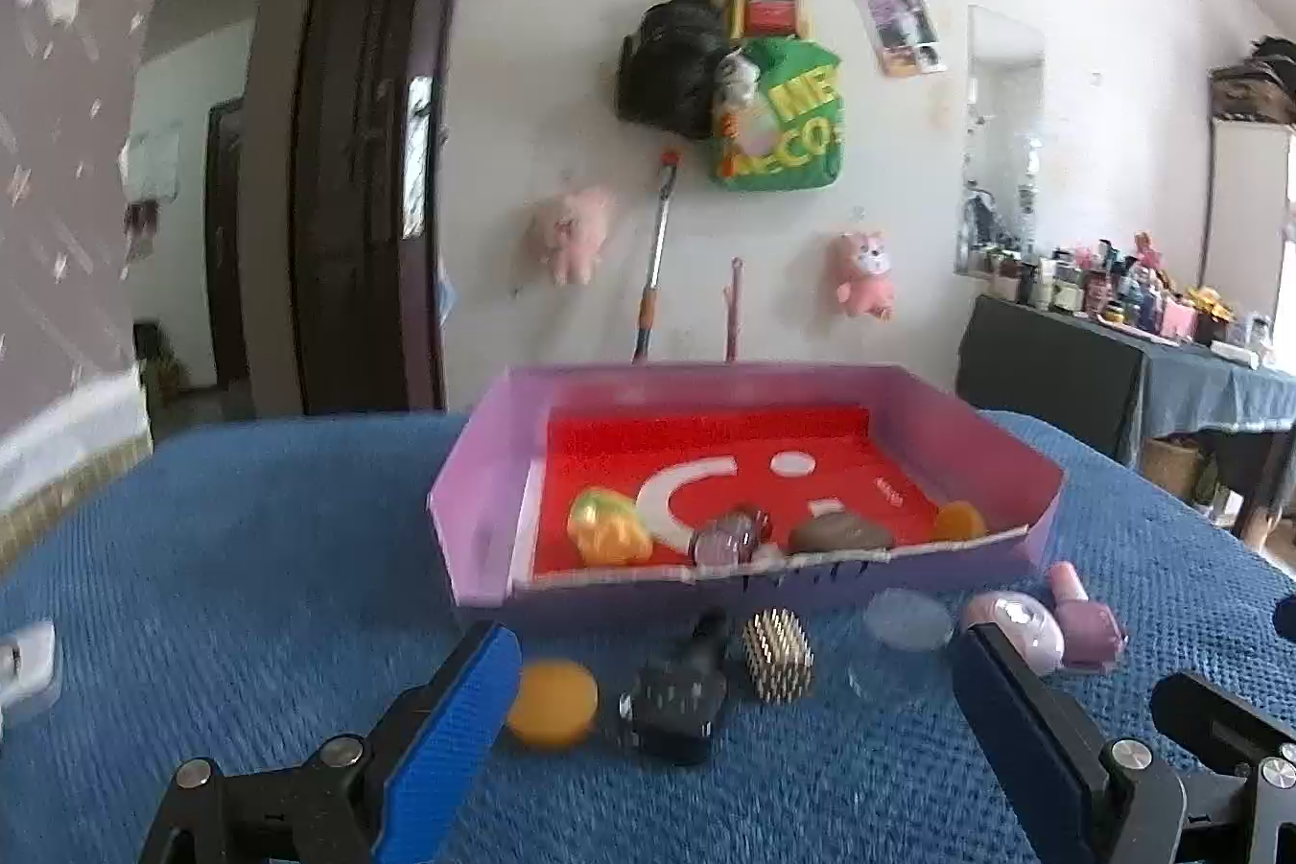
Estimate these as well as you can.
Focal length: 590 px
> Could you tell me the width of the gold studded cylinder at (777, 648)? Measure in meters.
0.026
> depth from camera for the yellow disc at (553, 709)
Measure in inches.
7.6
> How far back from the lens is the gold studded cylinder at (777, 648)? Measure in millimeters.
224
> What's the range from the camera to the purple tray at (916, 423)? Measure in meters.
0.443
